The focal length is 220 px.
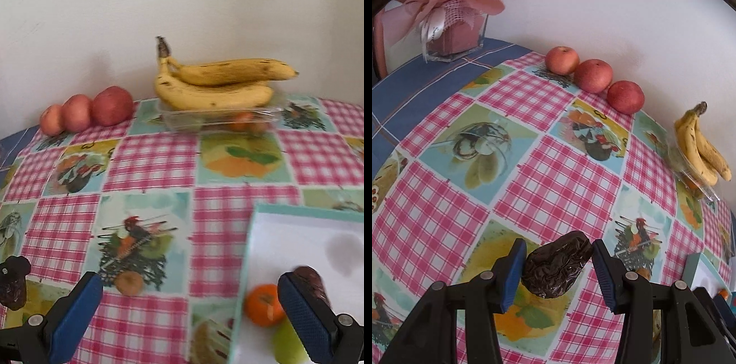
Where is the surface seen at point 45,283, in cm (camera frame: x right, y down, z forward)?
(-16.5, 11.4, 20.3)

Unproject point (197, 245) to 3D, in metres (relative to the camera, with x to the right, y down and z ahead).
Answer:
(0.015, 0.063, 0.212)

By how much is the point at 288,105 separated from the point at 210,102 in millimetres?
183

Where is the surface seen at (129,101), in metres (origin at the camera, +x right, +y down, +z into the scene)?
(-0.096, -0.150, 0.376)

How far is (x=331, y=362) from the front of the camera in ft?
0.119

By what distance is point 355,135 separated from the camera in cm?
29.0

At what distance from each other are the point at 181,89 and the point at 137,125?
12.7 cm

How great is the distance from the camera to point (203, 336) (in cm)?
15.3

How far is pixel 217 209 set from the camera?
23.2 centimetres

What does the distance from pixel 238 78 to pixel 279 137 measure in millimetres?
105

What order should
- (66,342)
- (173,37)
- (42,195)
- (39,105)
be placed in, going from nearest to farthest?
1. (66,342)
2. (42,195)
3. (173,37)
4. (39,105)

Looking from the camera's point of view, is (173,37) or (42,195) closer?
(42,195)

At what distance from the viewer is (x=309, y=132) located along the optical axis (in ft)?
0.997

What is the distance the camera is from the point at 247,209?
0.739ft

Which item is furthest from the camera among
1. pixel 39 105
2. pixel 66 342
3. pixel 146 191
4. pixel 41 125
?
pixel 39 105

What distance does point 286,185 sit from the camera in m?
0.233

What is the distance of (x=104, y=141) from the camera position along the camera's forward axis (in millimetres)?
361

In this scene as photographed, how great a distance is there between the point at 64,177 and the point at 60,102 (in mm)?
261

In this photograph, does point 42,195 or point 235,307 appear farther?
point 42,195

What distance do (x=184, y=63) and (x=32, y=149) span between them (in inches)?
14.39

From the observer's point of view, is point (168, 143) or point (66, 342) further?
point (168, 143)

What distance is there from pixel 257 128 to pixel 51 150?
0.371 meters

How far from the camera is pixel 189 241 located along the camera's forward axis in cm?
21.6
